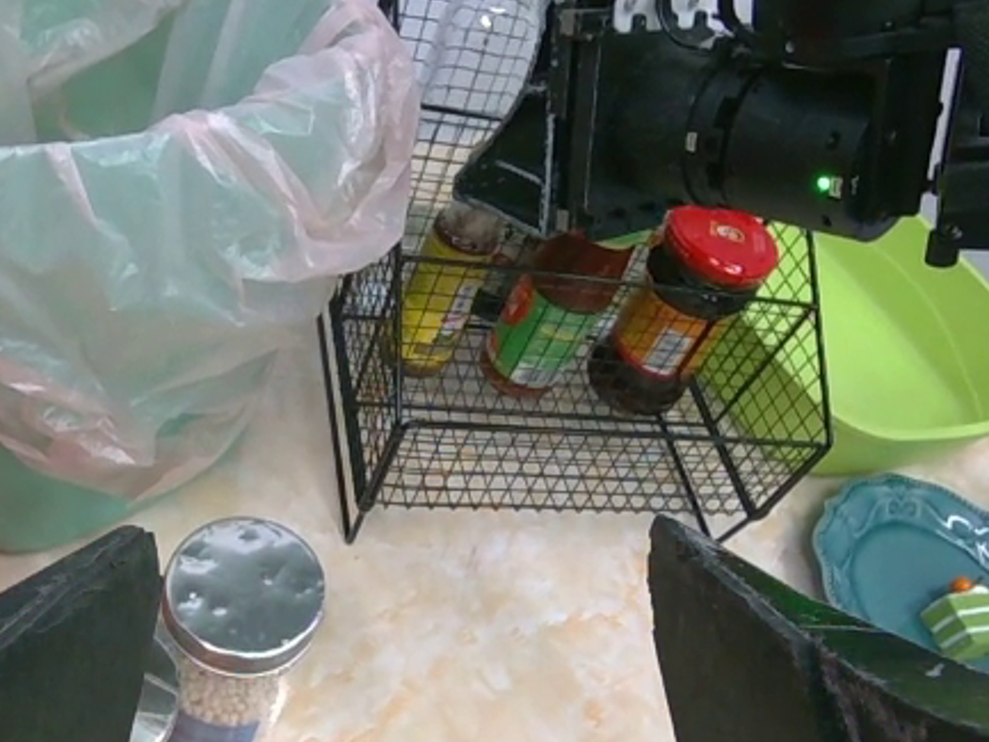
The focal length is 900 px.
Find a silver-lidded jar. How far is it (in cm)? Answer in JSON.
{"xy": [247, 583], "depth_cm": 31.5}
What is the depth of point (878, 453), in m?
0.606
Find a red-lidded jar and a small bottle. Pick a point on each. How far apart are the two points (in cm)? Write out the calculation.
Red-lidded jar: pixel (713, 256), depth ≈ 48.4 cm
Small bottle: pixel (547, 325), depth ≈ 51.5 cm
Difference across the image ≈ 9.2 cm
Depth difference = 51.5 - 48.4 = 3.1 cm
Total distance = sqrt(difference across the image^2 + depth difference^2) = sqrt(9.2^2 + 3.1^2) = 9.7 cm
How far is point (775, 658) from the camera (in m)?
0.096
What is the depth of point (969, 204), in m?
0.267
